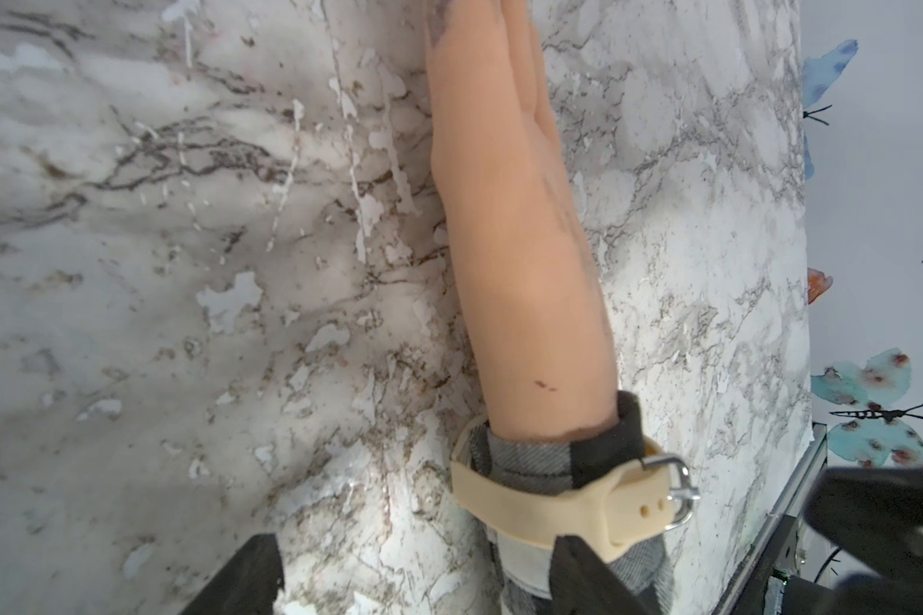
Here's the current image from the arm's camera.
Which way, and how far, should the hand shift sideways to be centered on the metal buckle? 8.0 cm right
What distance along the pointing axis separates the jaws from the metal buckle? 2.2 cm
